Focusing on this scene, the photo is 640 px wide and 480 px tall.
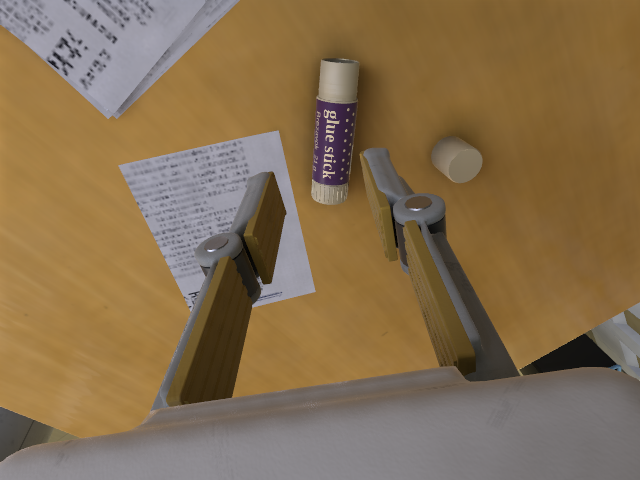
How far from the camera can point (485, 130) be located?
0.268m

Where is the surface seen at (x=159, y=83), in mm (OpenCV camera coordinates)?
(-92, -90, 216)

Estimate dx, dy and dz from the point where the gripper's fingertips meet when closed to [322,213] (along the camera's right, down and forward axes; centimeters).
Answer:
(0.1, -0.2, 10.9)

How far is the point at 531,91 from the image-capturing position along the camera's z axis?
0.849 ft

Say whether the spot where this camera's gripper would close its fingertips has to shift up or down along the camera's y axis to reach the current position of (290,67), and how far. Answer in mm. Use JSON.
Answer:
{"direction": "up", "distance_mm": 85}

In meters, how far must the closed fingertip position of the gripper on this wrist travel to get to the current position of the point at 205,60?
0.115

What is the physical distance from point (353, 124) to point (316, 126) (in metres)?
0.023

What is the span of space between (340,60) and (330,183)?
2.88 inches

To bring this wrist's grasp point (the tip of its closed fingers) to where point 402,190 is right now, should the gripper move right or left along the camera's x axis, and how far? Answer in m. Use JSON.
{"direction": "right", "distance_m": 0.029}

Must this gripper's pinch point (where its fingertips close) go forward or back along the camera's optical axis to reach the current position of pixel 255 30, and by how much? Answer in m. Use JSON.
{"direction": "forward", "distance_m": 0.039}

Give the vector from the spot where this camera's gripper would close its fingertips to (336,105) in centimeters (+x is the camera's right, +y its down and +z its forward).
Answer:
(0.9, -5.9, 4.5)

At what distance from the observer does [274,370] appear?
364 mm

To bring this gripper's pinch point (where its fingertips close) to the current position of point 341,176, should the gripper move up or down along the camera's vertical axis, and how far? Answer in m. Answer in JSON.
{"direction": "up", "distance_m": 0.023}

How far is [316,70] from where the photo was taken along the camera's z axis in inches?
8.95

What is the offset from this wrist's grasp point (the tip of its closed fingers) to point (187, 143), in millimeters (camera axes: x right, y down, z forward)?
(-84, -43, 65)

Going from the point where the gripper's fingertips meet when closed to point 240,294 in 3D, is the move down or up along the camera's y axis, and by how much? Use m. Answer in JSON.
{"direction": "down", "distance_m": 0.037}

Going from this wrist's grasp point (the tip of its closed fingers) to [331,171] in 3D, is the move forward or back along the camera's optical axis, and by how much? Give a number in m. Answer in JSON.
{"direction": "forward", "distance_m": 0.066}

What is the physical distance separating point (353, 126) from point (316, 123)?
0.074ft

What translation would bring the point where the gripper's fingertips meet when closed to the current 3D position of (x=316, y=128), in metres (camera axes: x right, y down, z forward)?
(-0.003, -0.050, 0.059)

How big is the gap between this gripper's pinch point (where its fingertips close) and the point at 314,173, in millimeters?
78
